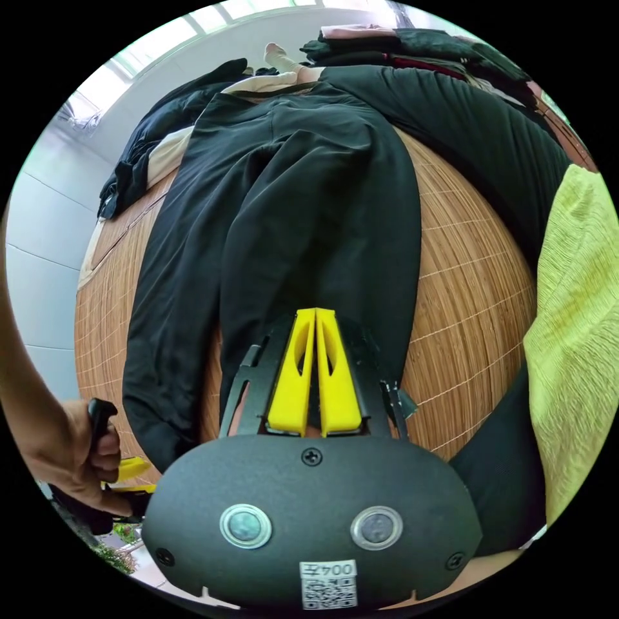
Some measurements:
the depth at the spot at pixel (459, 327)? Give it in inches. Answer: Somewhere near 8.2 inches.
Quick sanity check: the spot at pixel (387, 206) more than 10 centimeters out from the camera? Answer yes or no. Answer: Yes.
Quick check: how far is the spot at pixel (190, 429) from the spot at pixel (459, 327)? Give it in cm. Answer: 44.1 centimeters
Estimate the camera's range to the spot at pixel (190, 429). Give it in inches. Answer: Somewhere near 8.9 inches.
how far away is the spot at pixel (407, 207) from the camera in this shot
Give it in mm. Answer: The spot at pixel (407, 207) sits about 219 millimeters away.
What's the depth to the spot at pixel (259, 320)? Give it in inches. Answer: Around 8.3 inches.
